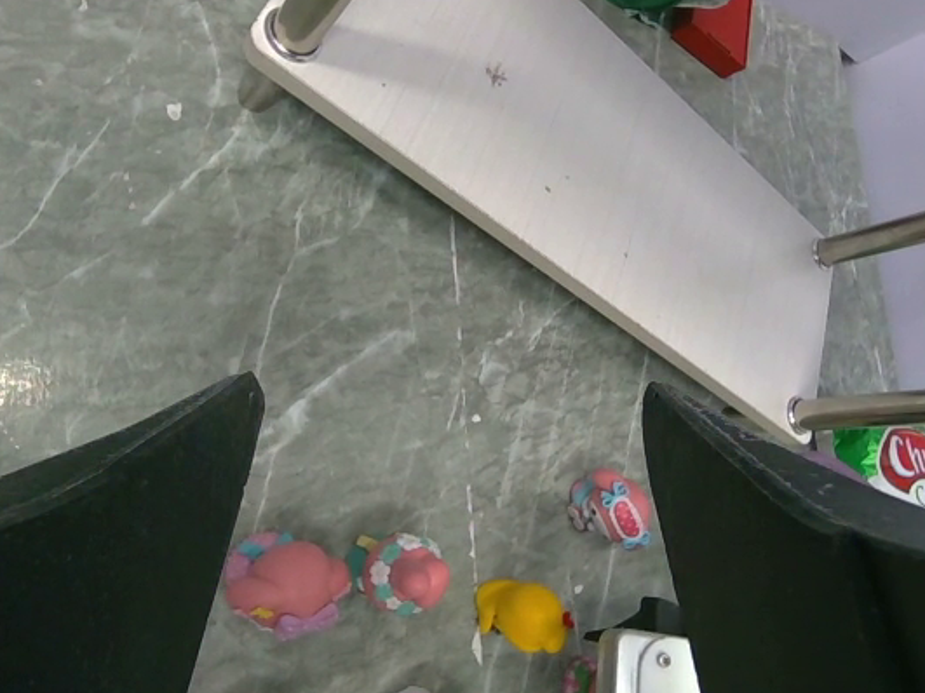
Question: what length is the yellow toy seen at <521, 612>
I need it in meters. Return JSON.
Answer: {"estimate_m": 0.056}

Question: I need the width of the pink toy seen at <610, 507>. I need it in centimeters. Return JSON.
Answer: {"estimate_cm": 4.0}

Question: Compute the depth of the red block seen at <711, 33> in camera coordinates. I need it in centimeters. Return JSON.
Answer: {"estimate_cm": 64.4}

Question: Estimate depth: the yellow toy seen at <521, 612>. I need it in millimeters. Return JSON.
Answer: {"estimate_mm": 392}

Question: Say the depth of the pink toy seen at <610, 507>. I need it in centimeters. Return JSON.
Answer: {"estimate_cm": 43.9}

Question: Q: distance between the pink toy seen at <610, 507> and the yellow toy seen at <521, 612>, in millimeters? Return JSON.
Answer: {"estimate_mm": 90}

